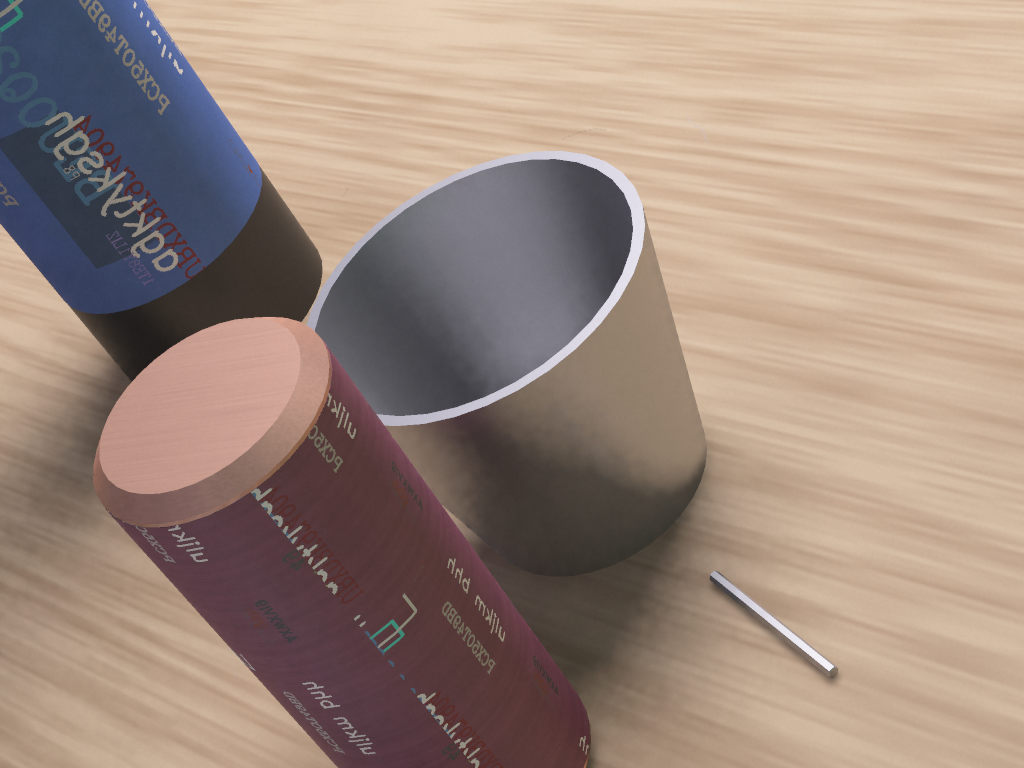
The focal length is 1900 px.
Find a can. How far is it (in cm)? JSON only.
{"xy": [328, 558], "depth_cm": 36.5}
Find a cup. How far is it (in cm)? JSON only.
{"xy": [497, 317], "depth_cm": 50.9}
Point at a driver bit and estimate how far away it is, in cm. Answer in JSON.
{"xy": [774, 624], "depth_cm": 44.1}
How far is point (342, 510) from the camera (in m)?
0.364
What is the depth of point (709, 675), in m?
0.443
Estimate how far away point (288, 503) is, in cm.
35.5
